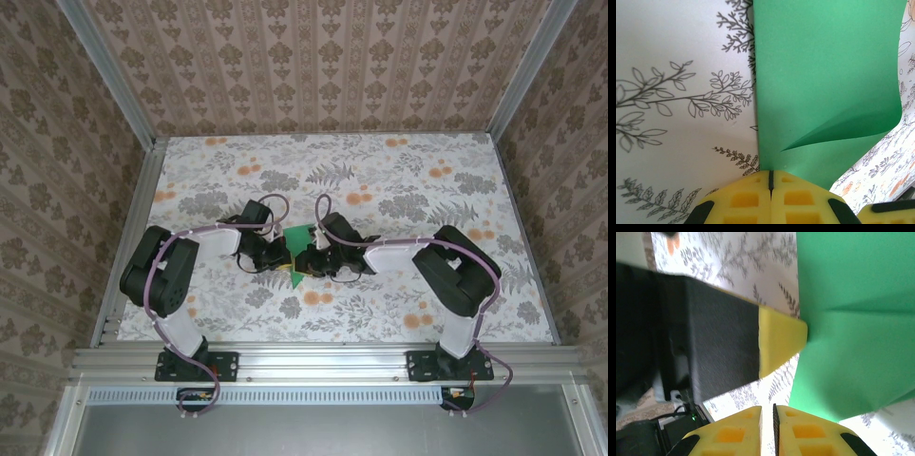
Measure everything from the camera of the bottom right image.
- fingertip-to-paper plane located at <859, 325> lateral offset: Right 4.3 centimetres
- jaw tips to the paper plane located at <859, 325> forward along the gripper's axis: 1.3 centimetres
